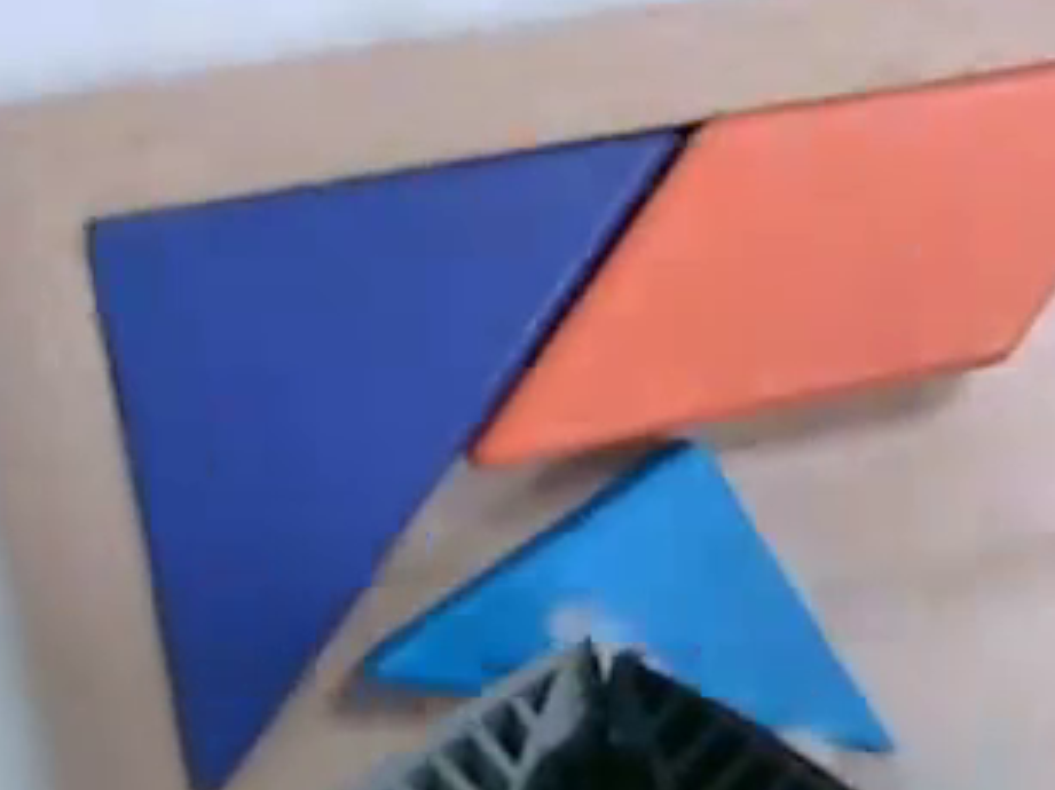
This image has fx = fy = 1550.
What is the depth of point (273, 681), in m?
0.13
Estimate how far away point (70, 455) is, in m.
0.13
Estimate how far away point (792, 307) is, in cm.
13.4
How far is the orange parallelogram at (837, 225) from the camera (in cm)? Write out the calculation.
Actual size ≈ 2.5 cm
Edges: (813, 106), (871, 385)
Size in pixels = sqrt((871 - 813)^2 + (385 - 106)^2) = 285 px
Distance = focal length * actual size / size in pixels = 1550 * 2.5 / 285 = 13.6 cm
